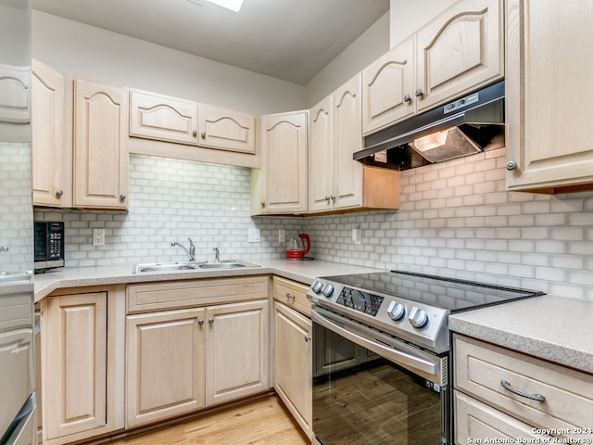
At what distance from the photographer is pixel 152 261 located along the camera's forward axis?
2.36m

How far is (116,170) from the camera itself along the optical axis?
79.2 inches

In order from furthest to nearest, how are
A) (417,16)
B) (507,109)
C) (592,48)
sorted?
(417,16) → (507,109) → (592,48)

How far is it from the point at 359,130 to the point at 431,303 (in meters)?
1.17

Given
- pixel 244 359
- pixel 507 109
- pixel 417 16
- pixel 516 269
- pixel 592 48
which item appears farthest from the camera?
pixel 244 359

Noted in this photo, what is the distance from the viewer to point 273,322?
2.11m

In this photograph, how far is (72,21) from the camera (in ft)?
7.11

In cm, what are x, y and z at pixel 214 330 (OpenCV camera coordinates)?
(-54, 71, 195)

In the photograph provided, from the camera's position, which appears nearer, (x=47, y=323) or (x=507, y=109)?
(x=507, y=109)

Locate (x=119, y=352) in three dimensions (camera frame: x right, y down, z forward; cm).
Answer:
(-102, 75, 171)

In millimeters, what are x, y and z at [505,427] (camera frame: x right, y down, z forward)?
(546, 536, 777)

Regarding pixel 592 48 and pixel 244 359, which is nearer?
pixel 592 48

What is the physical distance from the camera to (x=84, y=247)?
2.15m

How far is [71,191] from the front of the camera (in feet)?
6.16

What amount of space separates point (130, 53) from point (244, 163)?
1.22 meters

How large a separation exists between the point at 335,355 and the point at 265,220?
1.64 meters

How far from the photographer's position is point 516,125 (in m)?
1.04

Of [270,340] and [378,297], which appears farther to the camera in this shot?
[270,340]

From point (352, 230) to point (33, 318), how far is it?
198cm

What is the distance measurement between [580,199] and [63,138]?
8.81 ft

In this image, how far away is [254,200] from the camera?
8.82ft

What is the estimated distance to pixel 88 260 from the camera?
2156 mm

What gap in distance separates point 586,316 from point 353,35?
2341 millimetres
